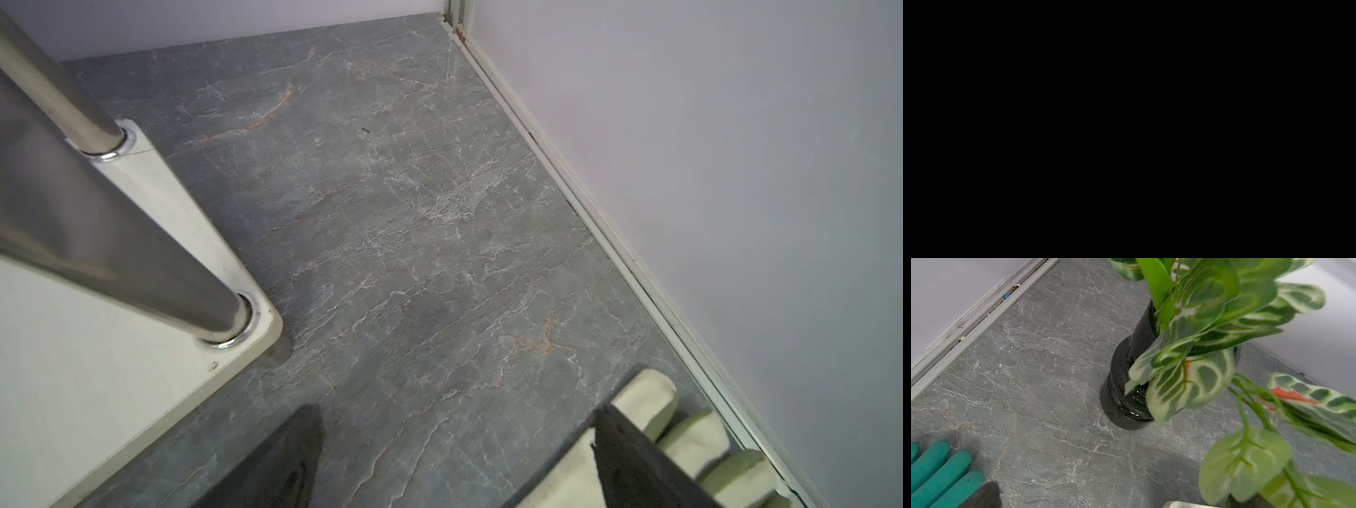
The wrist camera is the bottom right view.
Along its own axes, the gripper should go toward the plant seen at [1205, 302] by four centimetres right and six centimetres up.
Looking down the gripper's axis, the fingertips are behind the plant seen at [1205, 302] by four centimetres.
